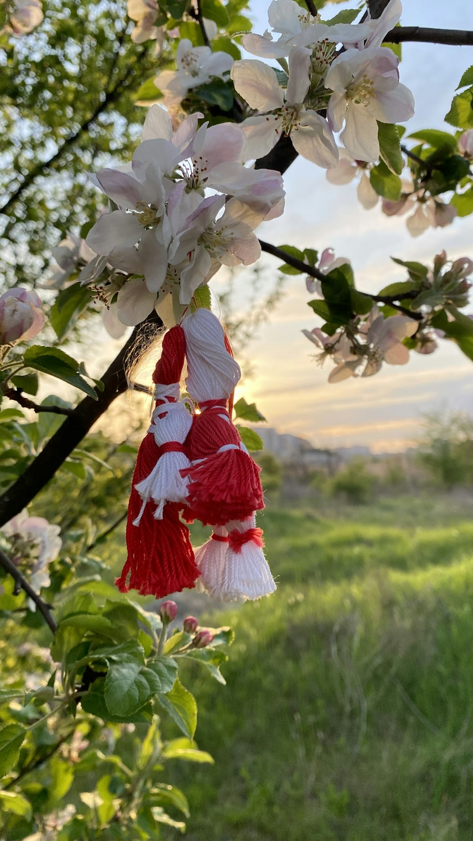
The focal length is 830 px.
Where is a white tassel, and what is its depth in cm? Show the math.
Location: (169, 461)
Opposite edges: (157, 519), (176, 403)
Span in the image = sqrt((176 - 157)^2 + (519 - 403)^2) = 118 px
True span ≈ 3.6 cm
Depth = focal length * true span / span in the image = 830 * 3.6 / 118 = 25.3 cm
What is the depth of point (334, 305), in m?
0.380
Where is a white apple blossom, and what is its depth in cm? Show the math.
Location: (283, 110)
Opposite edges: (248, 59), (326, 168)
Span in the image = sqrt((326 - 248)^2 + (168 - 59)^2) = 134 px
True span ≈ 4.5 cm
Depth = focal length * true span / span in the image = 830 * 4.5 / 134 = 27.9 cm
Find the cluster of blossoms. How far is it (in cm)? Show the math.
Location: (179, 214)
Opposite edges: (108, 302), (242, 132)
Span in the image = sqrt((242 - 108)^2 + (302 - 132)^2) = 216 px
True span ≈ 6.8 cm
Depth = focal length * true span / span in the image = 830 * 6.8 / 216 = 26.1 cm
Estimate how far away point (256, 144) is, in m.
0.286
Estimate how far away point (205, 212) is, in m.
0.250
